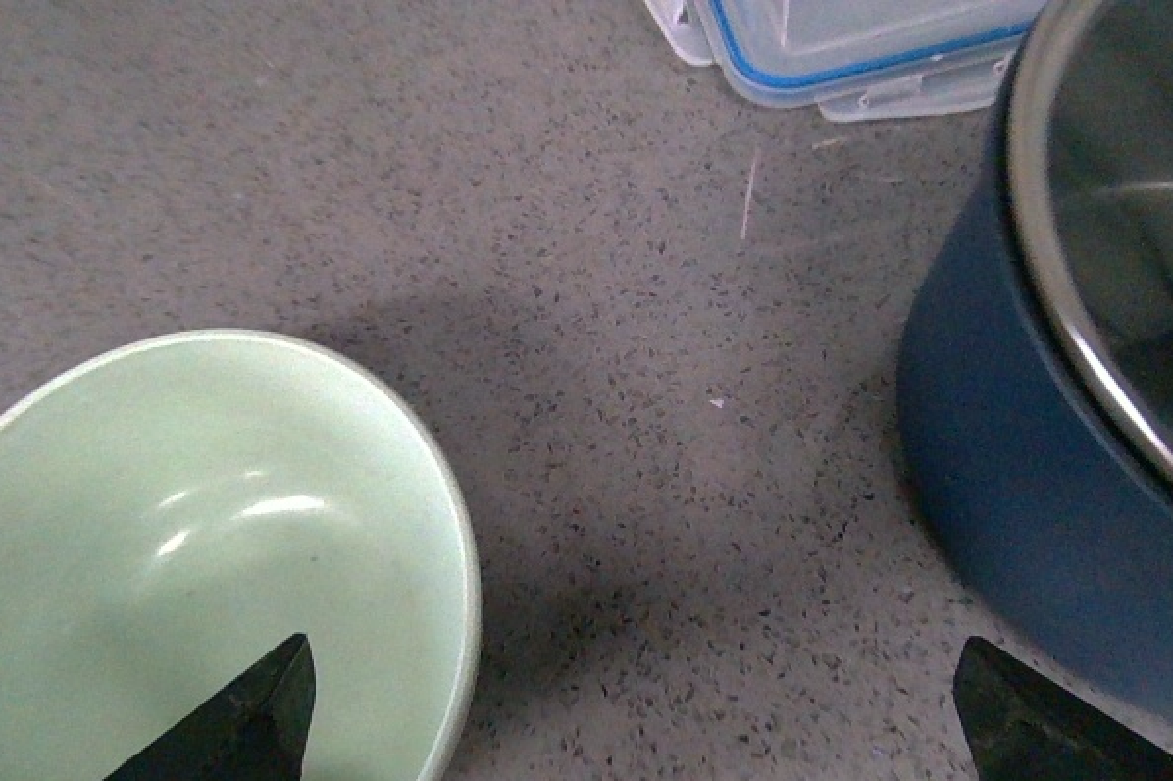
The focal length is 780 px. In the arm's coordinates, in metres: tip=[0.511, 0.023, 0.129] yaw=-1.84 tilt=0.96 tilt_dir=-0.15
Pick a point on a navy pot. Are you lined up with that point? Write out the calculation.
Navy pot: pixel (1042, 493)
Where the gripper would land if it went straight down: (646, 732)
Offset right in the picture ~ 0.072 m
Offset up in the picture ~ 0.033 m
Picture right, in the arm's axes = (cos(yaw), sin(yaw)) = (cos(-1.84), sin(-1.84)) = (-0.266, -0.964)
Picture up, in the arm's axes = (-sin(yaw), cos(yaw)) = (0.964, -0.266)
Move = offset right * picture right + offset up * picture up = 0.072 * (-0.266, -0.964) + 0.033 * (0.964, -0.266) = (0.013, -0.078) m
Goal = tip + move = (0.511, 0.023) + (0.013, -0.078) = (0.524, -0.055) m
Distance to move = sqrt(0.013**2 + (-0.078)**2) = 0.079 m
Lined up (within 0.02 m)? 0.079 >= 0.02, so no
